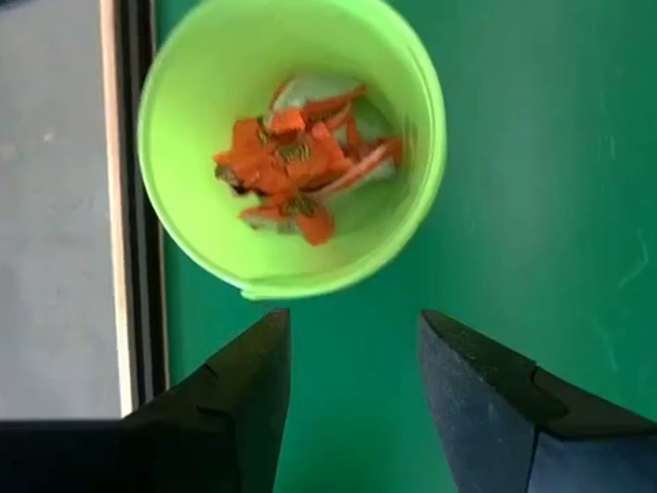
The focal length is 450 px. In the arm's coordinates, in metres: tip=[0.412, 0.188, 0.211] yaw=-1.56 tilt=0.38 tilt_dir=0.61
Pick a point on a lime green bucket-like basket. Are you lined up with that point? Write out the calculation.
Lime green bucket-like basket: pixel (244, 41)
Spot straight below the gripper: (398, 268)
Offset right in the image ~ -0.076 m
Offset up in the image ~ 0.126 m
Image right, in the arm's axes = (cos(yaw), sin(yaw)) = (cos(-1.56), sin(-1.56)) = (0.011, -1.000)
Image up, in the arm's axes = (-sin(yaw), cos(yaw)) = (1.000, 0.011)
Move = offset right * image right + offset up * image up = -0.076 * (0.011, -1.000) + 0.126 * (1.000, 0.011) = (0.125, 0.077) m
New position = tip + move = (0.412, 0.188) + (0.125, 0.077) = (0.537, 0.265) m
Length of the move = sqrt(0.125**2 + 0.077**2) = 0.147 m
Lined up (within 0.02 m)? 0.147 >= 0.02, so no
